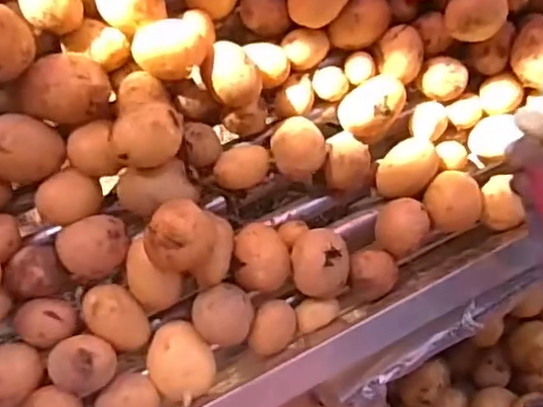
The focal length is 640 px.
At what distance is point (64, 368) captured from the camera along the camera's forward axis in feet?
1.407

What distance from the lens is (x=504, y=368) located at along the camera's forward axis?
2.116ft

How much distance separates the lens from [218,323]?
0.449m

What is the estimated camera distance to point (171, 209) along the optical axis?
0.414 meters

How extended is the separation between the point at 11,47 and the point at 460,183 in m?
0.318

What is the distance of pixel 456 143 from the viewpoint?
50.3 centimetres

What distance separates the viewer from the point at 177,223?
0.406m

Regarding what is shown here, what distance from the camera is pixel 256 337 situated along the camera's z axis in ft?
1.517

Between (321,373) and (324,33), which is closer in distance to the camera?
(321,373)

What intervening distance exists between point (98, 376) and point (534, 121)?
1.115ft

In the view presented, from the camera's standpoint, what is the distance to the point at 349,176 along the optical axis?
1.575ft

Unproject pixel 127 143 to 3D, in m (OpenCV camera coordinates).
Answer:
(-0.089, -0.036, 0.416)

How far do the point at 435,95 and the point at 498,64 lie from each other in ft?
0.174

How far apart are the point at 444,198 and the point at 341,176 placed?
80 mm

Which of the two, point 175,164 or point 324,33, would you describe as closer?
point 175,164

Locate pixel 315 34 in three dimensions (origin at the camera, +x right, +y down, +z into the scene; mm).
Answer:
(34, -124, 490)

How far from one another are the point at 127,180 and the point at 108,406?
6.03 inches

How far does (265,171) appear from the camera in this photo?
0.481 meters

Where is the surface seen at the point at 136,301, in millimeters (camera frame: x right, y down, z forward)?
(-93, 70, 455)

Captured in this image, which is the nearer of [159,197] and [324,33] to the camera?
[159,197]

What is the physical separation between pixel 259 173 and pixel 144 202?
0.287 ft
